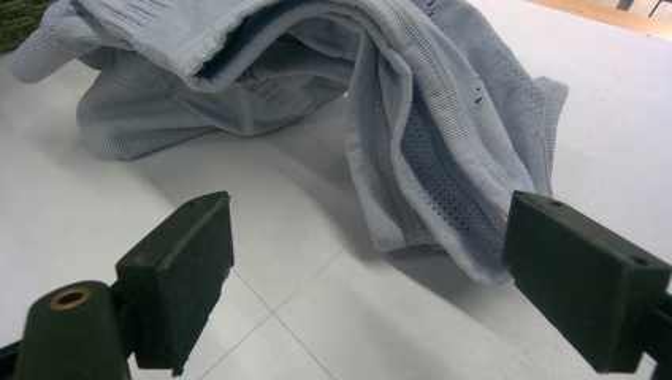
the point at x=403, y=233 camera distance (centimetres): 16.1
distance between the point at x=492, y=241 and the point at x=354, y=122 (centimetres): 7.8
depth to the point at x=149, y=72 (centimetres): 19.7
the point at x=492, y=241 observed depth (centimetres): 14.7
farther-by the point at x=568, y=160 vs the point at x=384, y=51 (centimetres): 8.5
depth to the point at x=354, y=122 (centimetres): 14.5
